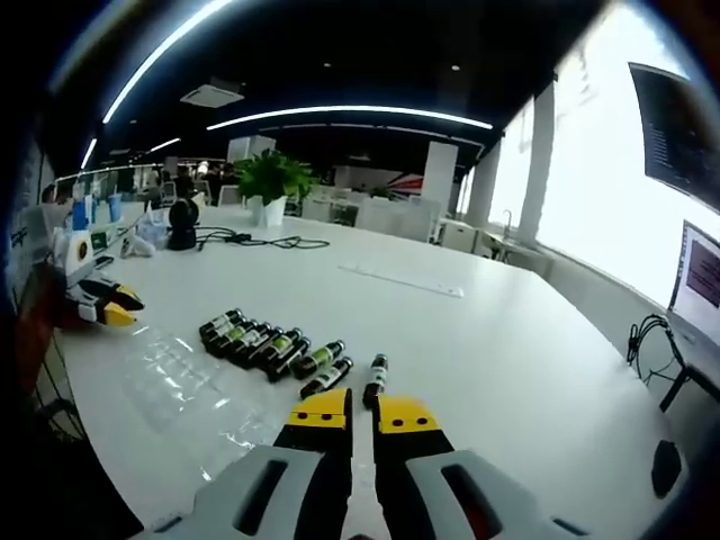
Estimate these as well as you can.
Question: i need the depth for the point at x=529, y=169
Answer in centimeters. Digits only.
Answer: 208.6

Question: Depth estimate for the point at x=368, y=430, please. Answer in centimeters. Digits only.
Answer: 17.2

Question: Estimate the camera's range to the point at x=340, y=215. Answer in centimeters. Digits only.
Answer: 404.1

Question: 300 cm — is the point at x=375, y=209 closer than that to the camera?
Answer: yes

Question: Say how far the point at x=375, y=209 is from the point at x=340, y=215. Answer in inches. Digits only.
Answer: 112.0

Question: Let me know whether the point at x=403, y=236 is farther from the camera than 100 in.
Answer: no

